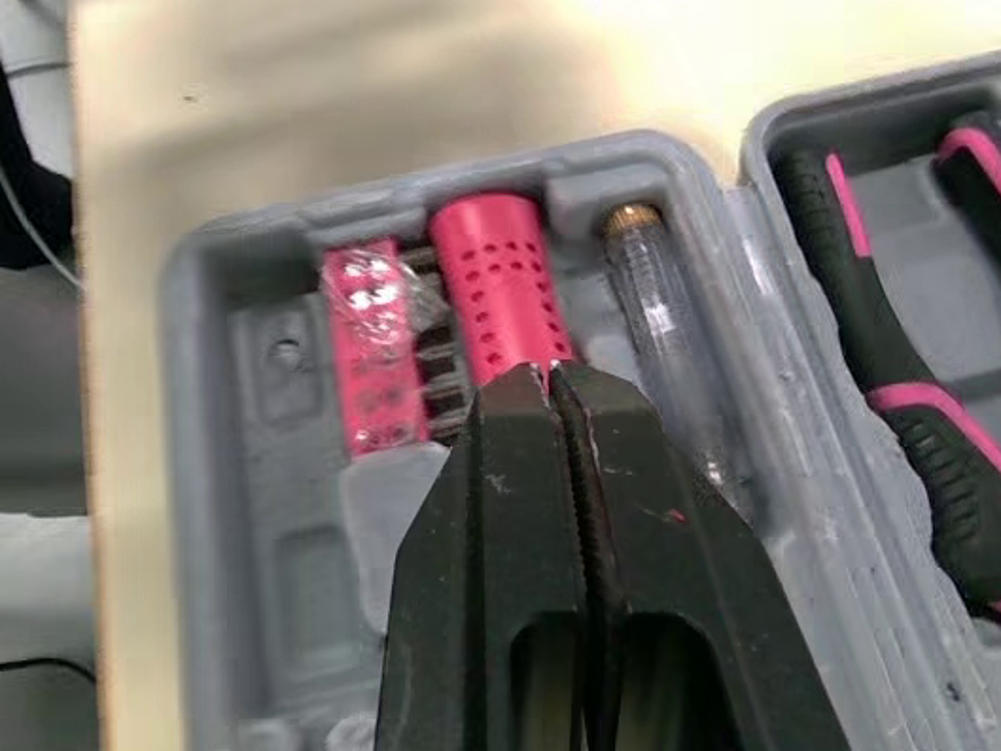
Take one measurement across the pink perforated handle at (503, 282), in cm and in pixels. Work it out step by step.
Real span: about 2.1 cm
Edges: (451, 296), (548, 272)
Span in the image = sqrt((548 - 451)^2 + (296 - 272)^2) = 100 px
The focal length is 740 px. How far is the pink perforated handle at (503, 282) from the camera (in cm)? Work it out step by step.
Depth = focal length * real span / span in the image = 740 * 2.1 / 100 = 15.5 cm
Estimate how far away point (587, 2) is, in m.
0.20
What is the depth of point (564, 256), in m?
0.16
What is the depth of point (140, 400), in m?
0.17
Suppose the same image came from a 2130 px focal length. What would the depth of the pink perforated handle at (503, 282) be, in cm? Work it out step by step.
Depth = focal length * real span / span in the image = 2130 * 2.1 / 100 = 44.7 cm
